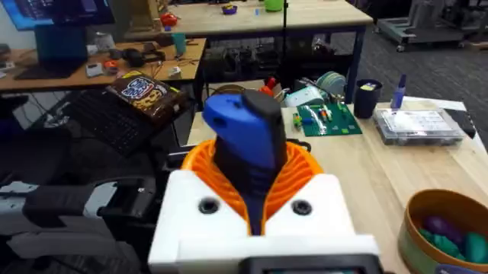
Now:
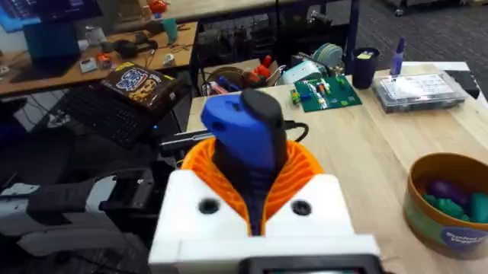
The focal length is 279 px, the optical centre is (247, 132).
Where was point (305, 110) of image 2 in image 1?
[306, 135]
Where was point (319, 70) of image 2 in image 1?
[321, 96]
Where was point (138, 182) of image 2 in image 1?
[139, 190]
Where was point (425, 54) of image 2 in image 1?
[423, 90]
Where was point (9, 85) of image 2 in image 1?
[12, 82]
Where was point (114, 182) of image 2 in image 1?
[115, 188]
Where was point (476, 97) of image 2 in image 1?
[472, 138]
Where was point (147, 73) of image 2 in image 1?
[154, 83]
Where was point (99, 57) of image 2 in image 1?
[106, 63]
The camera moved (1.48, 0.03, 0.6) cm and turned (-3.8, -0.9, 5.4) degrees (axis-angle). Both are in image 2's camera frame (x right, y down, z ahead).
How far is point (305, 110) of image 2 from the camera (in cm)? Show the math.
Same point in image 1: (306, 135)
Lens distortion: small
Corrected for the turn = (306, 135) rotated by (3.8, 0.9, -5.4) degrees = (310, 111)
Disparity in x = 310 − 305 = 5 px, too small to triangulate
Depth ≈ 81.0 cm
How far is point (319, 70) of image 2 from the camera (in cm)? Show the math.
Same point in image 1: (321, 96)
Lens distortion: small
Corrected for the turn = (321, 96) rotated by (3.8, 0.9, -5.4) degrees = (322, 70)
Disparity in x = 322 − 319 = 3 px, too small to triangulate
Depth ≈ 99.9 cm
